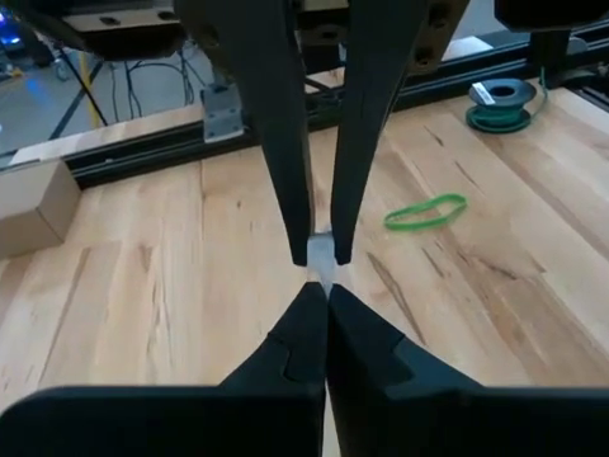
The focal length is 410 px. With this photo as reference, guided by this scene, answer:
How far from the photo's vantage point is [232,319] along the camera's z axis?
32.5cm

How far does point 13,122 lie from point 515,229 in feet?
11.128

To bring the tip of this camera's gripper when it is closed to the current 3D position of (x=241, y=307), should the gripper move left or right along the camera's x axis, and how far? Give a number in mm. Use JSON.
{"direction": "left", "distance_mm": 57}

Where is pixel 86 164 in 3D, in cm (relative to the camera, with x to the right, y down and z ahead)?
(-28.7, -8.4, 52.9)

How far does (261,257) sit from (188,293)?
2.83 inches

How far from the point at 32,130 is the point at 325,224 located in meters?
2.939

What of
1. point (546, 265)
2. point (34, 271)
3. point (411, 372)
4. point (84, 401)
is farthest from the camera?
point (34, 271)

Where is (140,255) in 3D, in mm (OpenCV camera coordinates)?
(-163, 27, 401)

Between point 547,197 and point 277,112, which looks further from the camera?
point 547,197

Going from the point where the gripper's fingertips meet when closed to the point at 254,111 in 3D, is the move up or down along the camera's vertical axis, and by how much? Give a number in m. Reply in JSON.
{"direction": "up", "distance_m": 0.052}

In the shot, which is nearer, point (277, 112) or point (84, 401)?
point (84, 401)

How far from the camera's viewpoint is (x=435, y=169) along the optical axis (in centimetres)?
42.5

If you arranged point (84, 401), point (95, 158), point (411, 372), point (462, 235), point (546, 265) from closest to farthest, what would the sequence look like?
point (84, 401) → point (411, 372) → point (546, 265) → point (462, 235) → point (95, 158)

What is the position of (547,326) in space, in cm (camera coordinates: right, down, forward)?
(16.2, 6.6, 27.8)

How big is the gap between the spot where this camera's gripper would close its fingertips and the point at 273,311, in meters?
0.221

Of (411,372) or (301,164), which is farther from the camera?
(301,164)

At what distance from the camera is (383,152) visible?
46.2 cm

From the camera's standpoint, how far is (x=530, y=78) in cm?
52.7

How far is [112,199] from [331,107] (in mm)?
292

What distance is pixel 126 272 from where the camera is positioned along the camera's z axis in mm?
385

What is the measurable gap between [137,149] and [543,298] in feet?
1.595

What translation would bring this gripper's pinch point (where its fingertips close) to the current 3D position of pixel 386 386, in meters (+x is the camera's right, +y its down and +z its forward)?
(0.006, 0.003, -0.051)

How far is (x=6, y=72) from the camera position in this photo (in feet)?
11.110

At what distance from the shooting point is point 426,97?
20.61 inches

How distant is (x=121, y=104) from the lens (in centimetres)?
256.5

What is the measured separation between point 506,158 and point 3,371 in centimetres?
49.5

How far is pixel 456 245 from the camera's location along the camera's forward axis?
0.345 m
